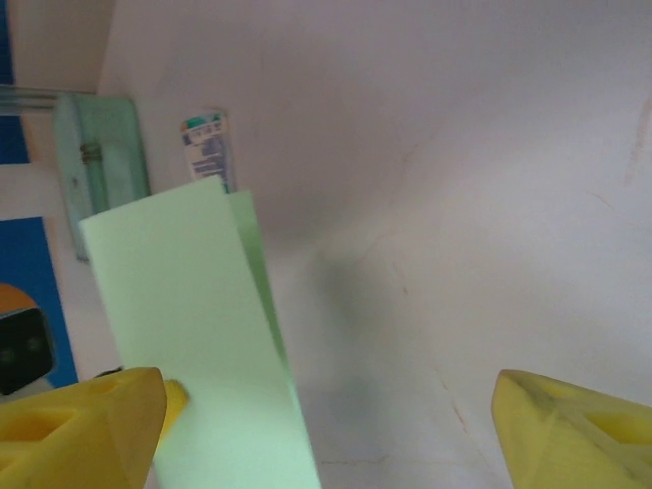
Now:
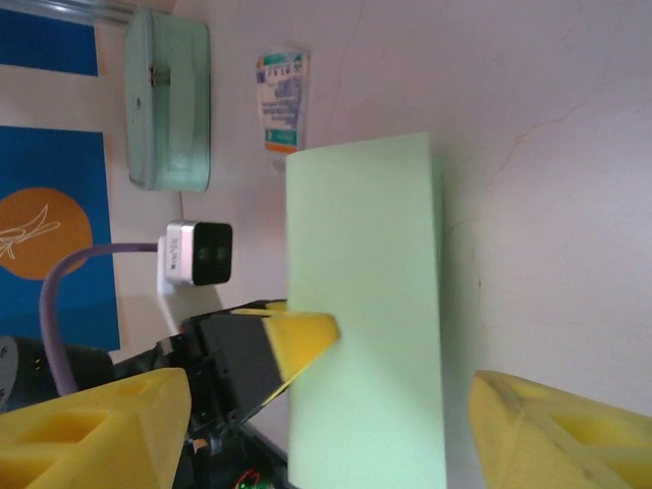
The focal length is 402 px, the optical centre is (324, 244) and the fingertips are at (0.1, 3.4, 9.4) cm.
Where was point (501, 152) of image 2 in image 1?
[395, 173]
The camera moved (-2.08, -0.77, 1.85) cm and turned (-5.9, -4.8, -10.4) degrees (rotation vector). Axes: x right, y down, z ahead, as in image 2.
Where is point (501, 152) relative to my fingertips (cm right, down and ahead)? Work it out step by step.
In image 1: (395, 173)
Lens distortion: small
Without the rotation = (395, 173) rotated by (5.9, 4.8, 10.4) degrees = (448, 146)
Disparity in x = 448 - 501 = -53 px
Pixels from centre = 448 - 324 = 124 px
Depth = (focal length * move right - pixels from centre * move ahead) / disparity = (402 * (-2.08) - 124 * 1.85) / (-53) = (-836.16 - 229.4) / (-53) = -1065.56 / (-53) = 20.1 cm
Right of the camera = (x - centre x) * depth / focal length = (501 - 324) * 20.1 / 402 = 8.9 cm
Down from the camera = (y - centre y) * depth / focal length = (152 - 244) * 20.1 / 402 = -4.6 cm
Offset = (right, down, depth) - fingertips = (8.9, -4.6, 20.1) - (0.1, 3.4, 9.4) = (8.8, -8.0, 10.7) cm
Between the fingers? no
